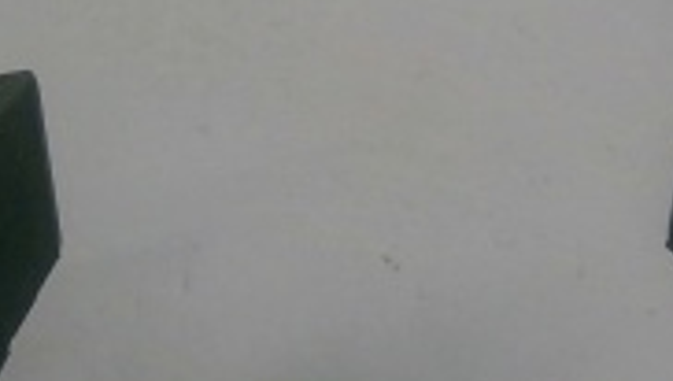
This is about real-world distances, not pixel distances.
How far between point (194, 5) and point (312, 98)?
1.84 inches

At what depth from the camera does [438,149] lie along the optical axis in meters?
0.196

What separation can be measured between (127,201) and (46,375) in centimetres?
4.2

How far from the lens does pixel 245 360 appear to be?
150mm

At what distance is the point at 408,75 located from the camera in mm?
213

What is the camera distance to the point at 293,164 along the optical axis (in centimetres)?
18.5

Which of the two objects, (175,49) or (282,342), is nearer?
(282,342)

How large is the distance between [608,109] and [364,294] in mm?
96

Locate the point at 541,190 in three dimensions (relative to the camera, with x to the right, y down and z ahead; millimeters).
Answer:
(49, 0, 192)

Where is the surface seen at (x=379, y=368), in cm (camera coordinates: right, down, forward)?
(0.8, 3.4, 15.4)

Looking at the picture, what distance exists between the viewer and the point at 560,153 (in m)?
0.202

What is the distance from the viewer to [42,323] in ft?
0.488

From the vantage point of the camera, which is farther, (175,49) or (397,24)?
(397,24)

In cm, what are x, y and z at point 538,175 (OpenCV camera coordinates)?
(4.9, -0.4, 19.5)

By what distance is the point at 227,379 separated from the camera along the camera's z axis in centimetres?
14.8

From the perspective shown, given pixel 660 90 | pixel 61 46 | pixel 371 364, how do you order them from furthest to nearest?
1. pixel 660 90
2. pixel 61 46
3. pixel 371 364

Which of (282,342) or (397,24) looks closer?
(282,342)

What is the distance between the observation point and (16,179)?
90 millimetres

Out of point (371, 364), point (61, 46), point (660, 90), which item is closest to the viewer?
point (371, 364)

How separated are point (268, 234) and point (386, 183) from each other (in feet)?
0.105

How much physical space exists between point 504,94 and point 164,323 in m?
0.111

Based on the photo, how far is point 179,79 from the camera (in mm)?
199
